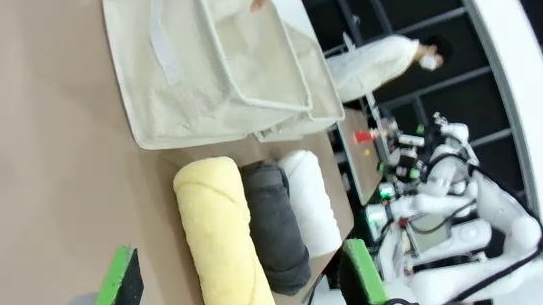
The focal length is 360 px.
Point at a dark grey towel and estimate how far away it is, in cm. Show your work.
Pixel: (283, 256)
Edges: (256, 163), (293, 293)
Size in the image = √((293 - 256)² + (293 - 163)²) = 135 px
Physical size ≈ 20.3 cm
Distance = focal length × physical size / size in the image = 360 × 20.3 / 135 = 54.1 cm
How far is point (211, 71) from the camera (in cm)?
35.0
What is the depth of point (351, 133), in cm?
237.6
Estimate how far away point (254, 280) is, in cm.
39.0
